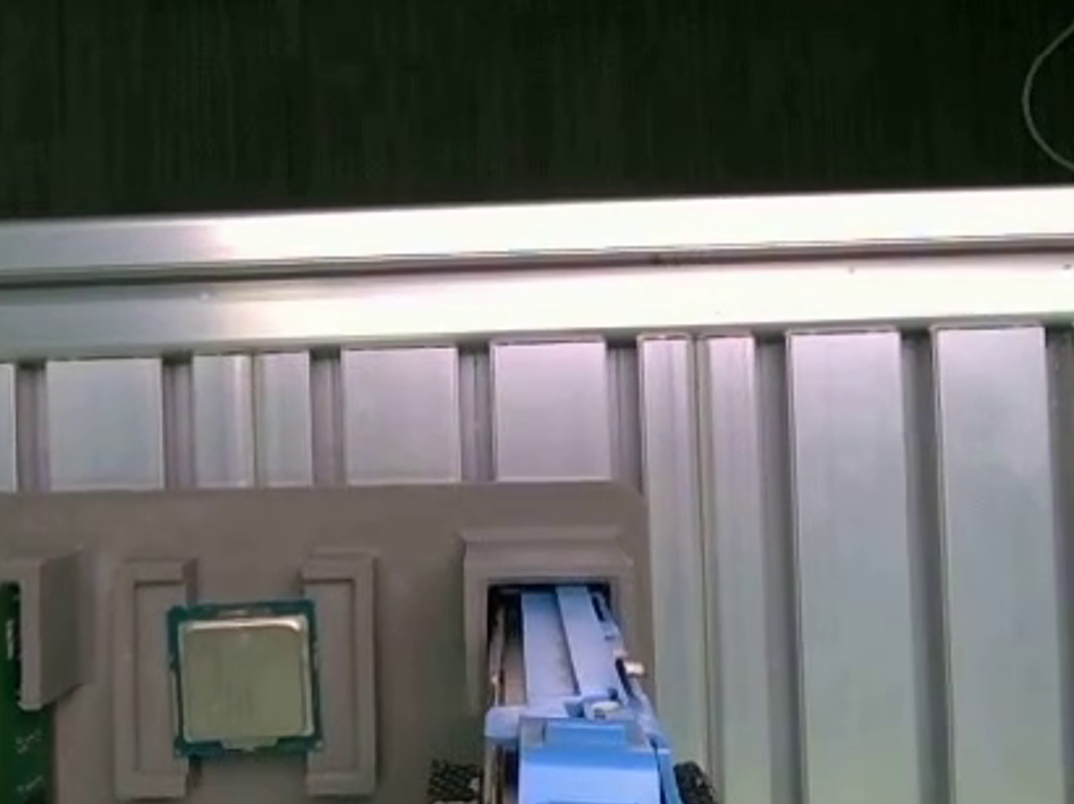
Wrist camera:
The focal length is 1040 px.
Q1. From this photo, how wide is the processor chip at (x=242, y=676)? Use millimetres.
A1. Probably around 35 mm.

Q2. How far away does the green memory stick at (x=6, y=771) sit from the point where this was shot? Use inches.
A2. It's roughly 9.7 in from the lens.

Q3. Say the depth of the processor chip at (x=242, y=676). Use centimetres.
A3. The camera is 25.5 cm from the processor chip at (x=242, y=676).

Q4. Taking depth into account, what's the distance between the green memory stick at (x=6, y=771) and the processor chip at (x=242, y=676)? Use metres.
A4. It comes to 0.059 m.

